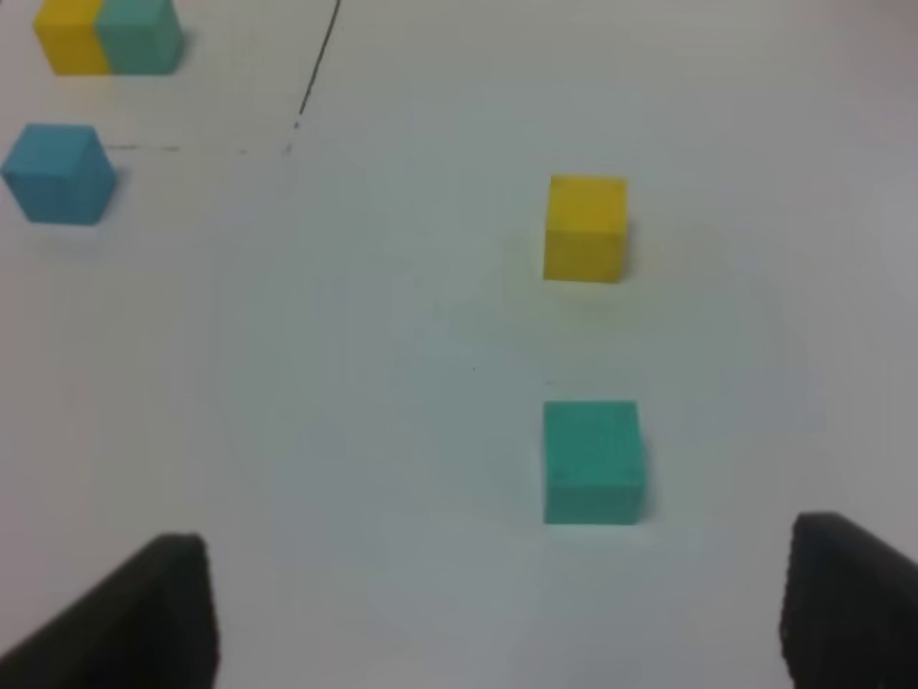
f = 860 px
Input: How should the gripper move laterally to back off from the teal-green cube seen at 591,460: to the right or to the left?
Output: left
Input: Is the robot hand farther right than the yellow cube seen at 587,228?
Output: No.
Input: In the picture, would the blue cube seen at 58,172 be moved right or left to get to the teal-green cube seen at 591,460?
Output: right
Input: Toward the teal-green cube seen at 591,460, does the yellow cube seen at 587,228 need to move up or down in the image?
Output: down
